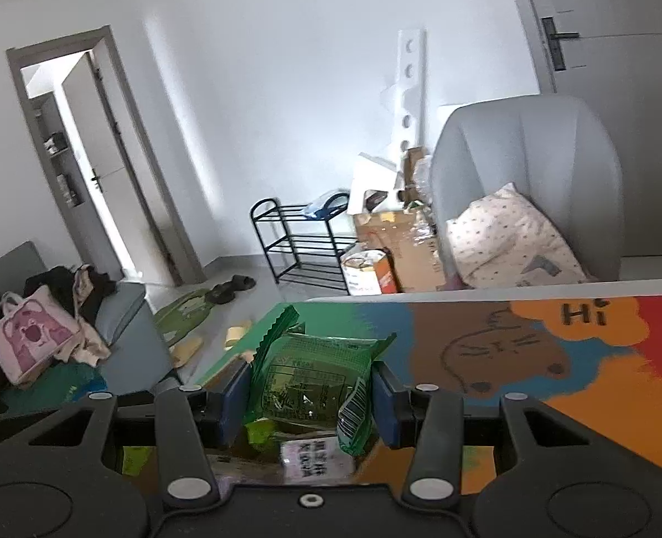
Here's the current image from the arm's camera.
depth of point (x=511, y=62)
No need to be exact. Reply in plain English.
Its depth is about 5 feet.

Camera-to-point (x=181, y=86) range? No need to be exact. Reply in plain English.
About 8 feet from the camera.

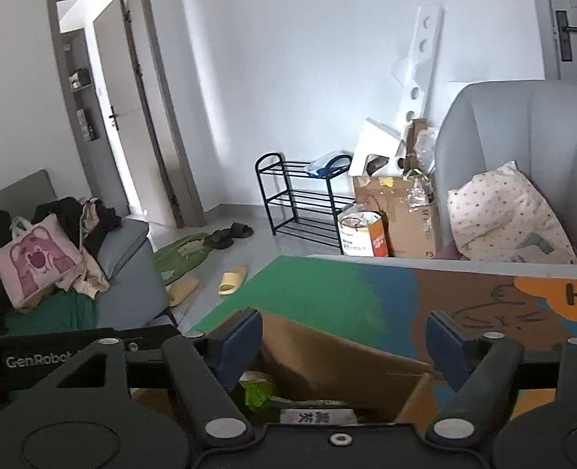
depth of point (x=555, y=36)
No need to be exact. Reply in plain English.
Its depth is about 4 feet.

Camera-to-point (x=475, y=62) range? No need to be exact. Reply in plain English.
About 5 feet from the camera.

